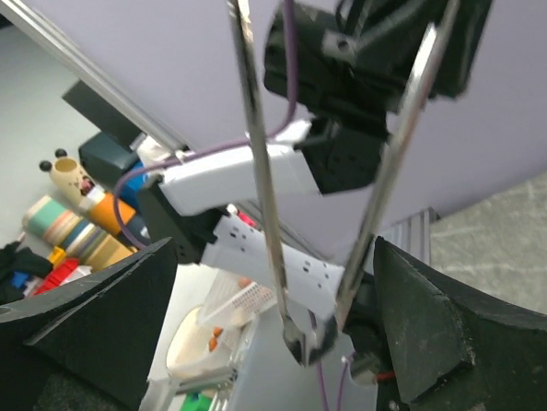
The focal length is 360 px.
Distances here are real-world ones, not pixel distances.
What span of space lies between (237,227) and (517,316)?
411mm

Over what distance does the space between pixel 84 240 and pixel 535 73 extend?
2.420 meters

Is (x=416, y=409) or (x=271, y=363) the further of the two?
(x=271, y=363)

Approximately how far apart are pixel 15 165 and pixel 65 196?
36.4 cm

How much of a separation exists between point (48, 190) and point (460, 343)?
9.340ft

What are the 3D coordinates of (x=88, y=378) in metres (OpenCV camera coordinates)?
(-0.044, 0.041, 0.088)

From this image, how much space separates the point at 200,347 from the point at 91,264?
1.367 metres

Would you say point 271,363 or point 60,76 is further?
point 60,76

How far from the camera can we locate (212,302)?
1.121 meters

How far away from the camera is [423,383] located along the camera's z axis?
0.094 metres

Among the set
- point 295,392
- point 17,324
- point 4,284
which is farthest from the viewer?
point 4,284

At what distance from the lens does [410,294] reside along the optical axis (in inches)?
4.07

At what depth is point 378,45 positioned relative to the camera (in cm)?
15.8

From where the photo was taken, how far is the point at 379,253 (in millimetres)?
138

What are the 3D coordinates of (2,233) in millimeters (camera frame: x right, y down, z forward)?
(-1652, 171, 2245)

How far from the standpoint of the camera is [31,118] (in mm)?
2573

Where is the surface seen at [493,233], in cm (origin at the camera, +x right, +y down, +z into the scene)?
(34.5, 4.4, 55.4)

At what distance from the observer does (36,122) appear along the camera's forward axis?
2579 millimetres

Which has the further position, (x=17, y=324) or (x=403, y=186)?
(x=403, y=186)

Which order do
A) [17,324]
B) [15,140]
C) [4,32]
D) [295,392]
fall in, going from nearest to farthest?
1. [17,324]
2. [295,392]
3. [15,140]
4. [4,32]

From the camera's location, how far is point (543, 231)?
1.601 ft

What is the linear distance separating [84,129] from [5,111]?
0.482 m

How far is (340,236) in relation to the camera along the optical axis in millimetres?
845
